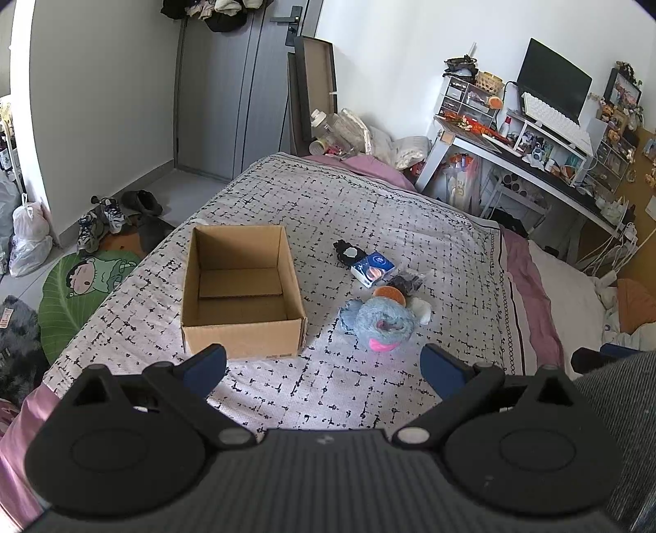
Operator: From the viewpoint of this shot, is pixel (126, 311) under 70 cm away?
Robot: yes
Operator: How much further from the lens than pixel (498, 221) is pixel (249, 147), in centimetres? Digits only.
Robot: 28.0
Operator: does the camera sit more than 150 cm from pixel (294, 149)
Robot: no
Operator: Given 20 cm, is pixel (406, 306) nearer the camera than that?
Robot: no
Operator: Report the depth value at pixel (326, 96). (in centimetres) Digits only.
Robot: 119.4
Operator: How far off is pixel (118, 249) from whoever took this picture, in centimetres? Digits only.
Robot: 109.7
Operator: how far apart pixel (406, 306) and pixel (118, 249)
(in centimetres) Digits only.
Robot: 119.3
